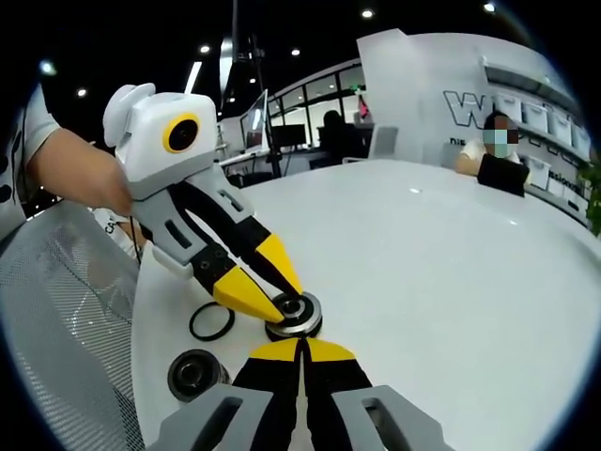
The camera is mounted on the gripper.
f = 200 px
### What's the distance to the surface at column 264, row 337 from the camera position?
13.6 cm

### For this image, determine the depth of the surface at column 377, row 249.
22.7 cm

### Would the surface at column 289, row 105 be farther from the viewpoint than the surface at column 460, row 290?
Yes

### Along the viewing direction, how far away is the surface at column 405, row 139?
193.3 cm

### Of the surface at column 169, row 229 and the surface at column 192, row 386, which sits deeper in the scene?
The surface at column 169, row 229

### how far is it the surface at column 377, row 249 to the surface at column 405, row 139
238.4 cm

